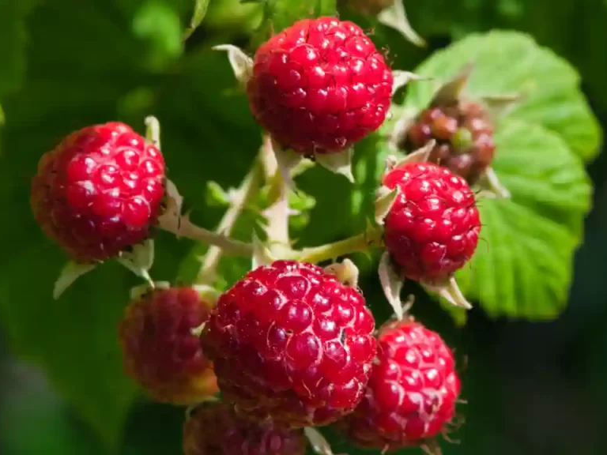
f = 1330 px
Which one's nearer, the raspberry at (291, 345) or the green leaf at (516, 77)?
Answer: raspberry
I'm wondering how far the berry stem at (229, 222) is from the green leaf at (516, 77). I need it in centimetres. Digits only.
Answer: 4.5
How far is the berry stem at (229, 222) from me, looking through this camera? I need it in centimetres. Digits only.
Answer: 13.4
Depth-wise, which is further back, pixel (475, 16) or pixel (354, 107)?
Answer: pixel (475, 16)
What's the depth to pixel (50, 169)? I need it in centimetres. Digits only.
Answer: 13.0
